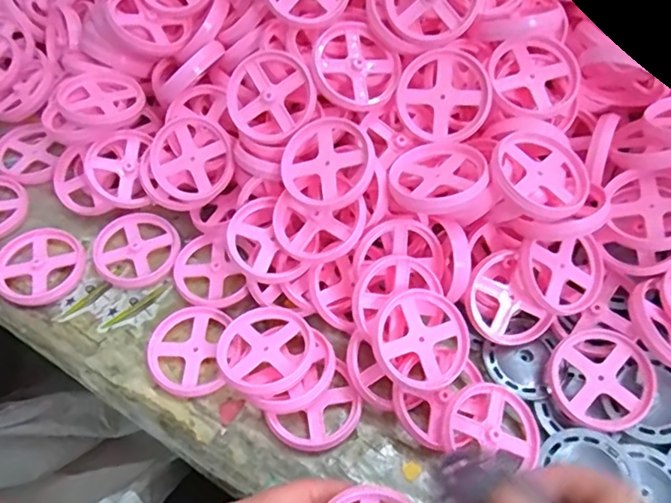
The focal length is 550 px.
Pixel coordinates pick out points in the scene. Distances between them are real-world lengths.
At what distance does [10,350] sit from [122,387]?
2.409 feet

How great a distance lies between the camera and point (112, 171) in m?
0.454

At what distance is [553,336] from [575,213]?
9.3 cm

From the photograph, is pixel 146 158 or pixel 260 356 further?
pixel 146 158

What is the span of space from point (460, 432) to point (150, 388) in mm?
208

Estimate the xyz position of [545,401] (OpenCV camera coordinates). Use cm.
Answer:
(14.2, 10.1, 37.2)

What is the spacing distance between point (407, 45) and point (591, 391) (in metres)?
0.273

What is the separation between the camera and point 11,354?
971 millimetres

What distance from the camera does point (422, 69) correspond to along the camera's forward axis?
39.9 cm

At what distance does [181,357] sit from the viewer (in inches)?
15.12

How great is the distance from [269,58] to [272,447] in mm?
274

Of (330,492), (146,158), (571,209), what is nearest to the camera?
(330,492)

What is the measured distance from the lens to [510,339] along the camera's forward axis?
1.250 feet

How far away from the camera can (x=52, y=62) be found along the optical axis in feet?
1.821

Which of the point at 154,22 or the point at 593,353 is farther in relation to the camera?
the point at 154,22

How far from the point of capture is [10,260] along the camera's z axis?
16.60 inches

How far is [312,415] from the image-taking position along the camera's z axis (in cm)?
36.0

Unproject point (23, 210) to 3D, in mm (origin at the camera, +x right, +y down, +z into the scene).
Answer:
(-257, -34, 452)

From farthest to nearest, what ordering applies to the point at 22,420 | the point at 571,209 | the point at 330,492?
1. the point at 22,420
2. the point at 571,209
3. the point at 330,492

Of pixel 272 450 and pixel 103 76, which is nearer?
pixel 272 450

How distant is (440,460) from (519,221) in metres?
0.165

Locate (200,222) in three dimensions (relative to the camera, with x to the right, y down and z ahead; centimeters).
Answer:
(-10.8, -2.3, 43.9)

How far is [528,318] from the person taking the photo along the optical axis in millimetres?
400
